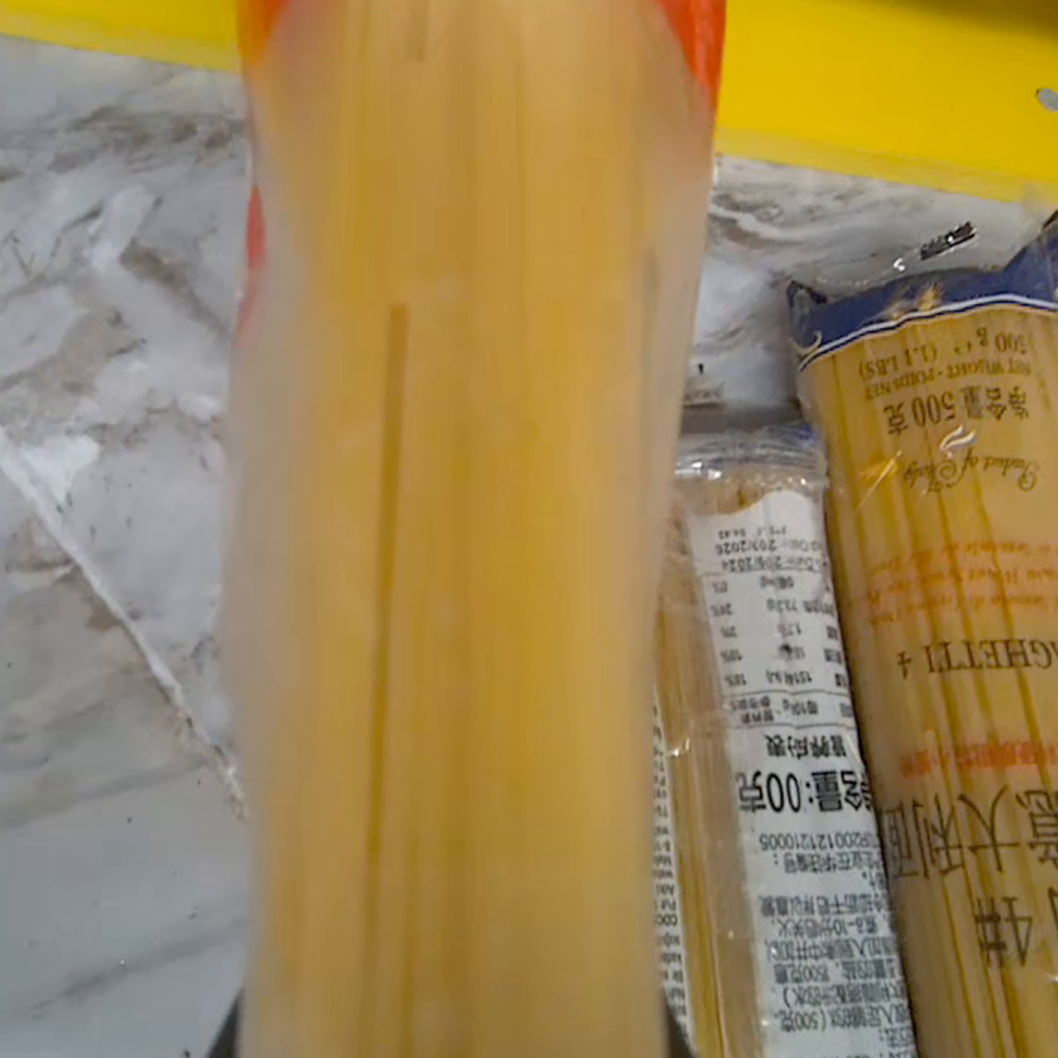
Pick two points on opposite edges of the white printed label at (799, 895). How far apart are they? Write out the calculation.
Physical span ≈ 3.1 cm
Edges: (747, 904), (885, 882)
Apparent span = sqrt((885 - 747)^2 + (904 - 882)^2) = 140 px
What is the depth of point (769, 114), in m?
0.34
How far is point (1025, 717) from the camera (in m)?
0.21
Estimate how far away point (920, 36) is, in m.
0.36
